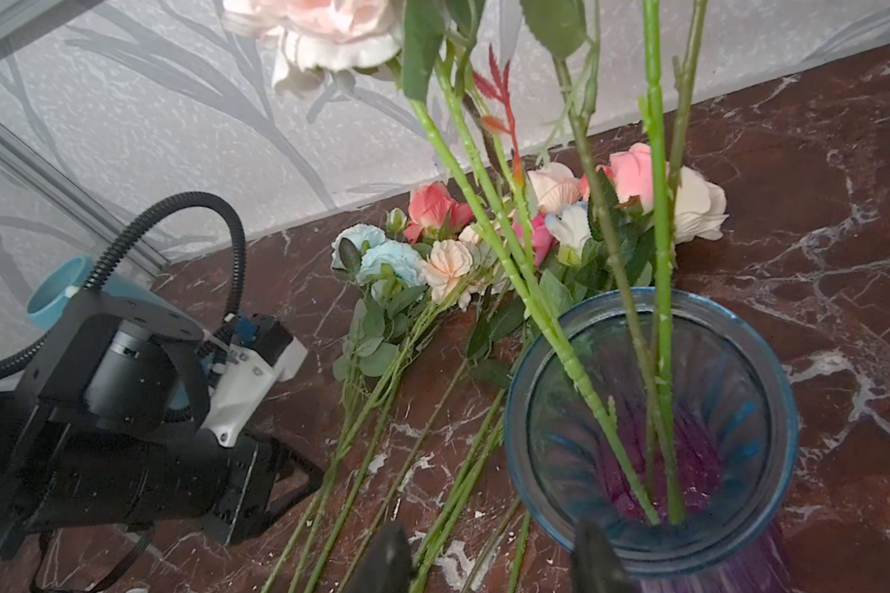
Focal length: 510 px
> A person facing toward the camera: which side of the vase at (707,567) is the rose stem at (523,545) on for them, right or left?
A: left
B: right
B: right
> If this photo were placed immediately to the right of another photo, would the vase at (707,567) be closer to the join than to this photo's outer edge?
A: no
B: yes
A: no
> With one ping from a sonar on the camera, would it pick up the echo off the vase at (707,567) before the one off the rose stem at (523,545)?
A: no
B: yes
B: yes
